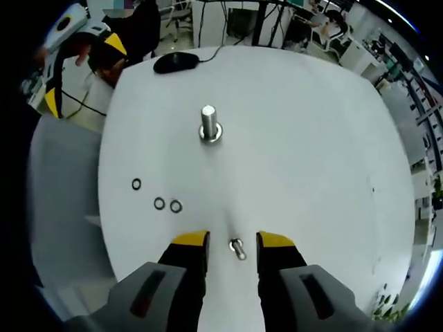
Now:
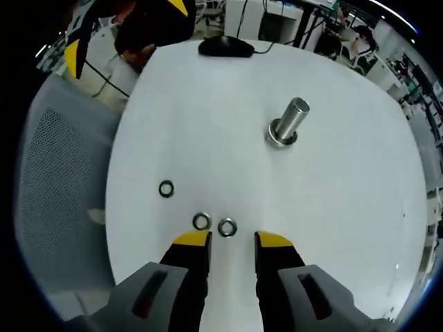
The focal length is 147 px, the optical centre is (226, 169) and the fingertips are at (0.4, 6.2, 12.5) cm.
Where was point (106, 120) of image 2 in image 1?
[91, 142]
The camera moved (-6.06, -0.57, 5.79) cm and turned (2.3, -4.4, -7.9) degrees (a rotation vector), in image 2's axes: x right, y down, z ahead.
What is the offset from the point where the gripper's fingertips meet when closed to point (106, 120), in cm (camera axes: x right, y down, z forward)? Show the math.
Same point in image 1: (91, 142)
Lens distortion: too large to triangulate
Estimated depth ~ 16.7 cm
Right of the camera ~ -19.1 cm
Down from the camera ~ -7.9 cm
From the fingertips = (right, down, depth) - fingertips = (-19.1, -7.9, 16.7) - (0.4, 6.2, 12.5) = (-19.5, -14.1, 4.2) cm
Would closing now pinch that exact spot? no
